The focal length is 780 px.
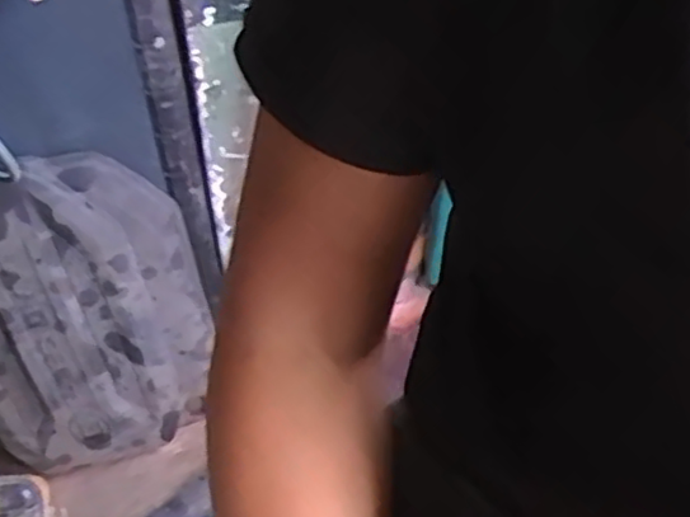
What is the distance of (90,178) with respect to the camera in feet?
4.031

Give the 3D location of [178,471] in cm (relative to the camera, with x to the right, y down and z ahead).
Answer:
(-31.2, 40.6, 150.7)

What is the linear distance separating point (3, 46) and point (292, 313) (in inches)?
35.84

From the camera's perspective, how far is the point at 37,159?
3.915 feet

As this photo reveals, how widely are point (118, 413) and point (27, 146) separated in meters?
0.481

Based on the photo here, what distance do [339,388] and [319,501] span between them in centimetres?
4.7

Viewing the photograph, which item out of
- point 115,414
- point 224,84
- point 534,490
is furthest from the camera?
point 115,414

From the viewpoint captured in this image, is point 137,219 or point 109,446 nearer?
point 137,219

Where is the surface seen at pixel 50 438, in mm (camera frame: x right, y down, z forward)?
(-513, 319, 1424)

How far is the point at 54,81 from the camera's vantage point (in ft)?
3.853

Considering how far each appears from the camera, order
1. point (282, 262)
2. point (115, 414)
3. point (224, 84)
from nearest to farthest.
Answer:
point (282, 262), point (224, 84), point (115, 414)

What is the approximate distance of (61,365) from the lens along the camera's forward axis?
51.93 inches

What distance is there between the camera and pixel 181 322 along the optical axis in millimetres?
1399

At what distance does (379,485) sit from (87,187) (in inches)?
39.27

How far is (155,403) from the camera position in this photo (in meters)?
1.432

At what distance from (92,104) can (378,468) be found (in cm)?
104.0

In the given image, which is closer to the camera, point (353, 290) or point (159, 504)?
point (353, 290)

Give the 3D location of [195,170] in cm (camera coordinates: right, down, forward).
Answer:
(-24.1, -14.1, 132.7)

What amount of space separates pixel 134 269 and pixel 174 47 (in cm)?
35.5

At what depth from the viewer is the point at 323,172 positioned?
0.929 ft

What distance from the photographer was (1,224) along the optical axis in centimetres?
118.3

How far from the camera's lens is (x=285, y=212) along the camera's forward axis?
30.0 centimetres

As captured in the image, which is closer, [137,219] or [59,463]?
[137,219]
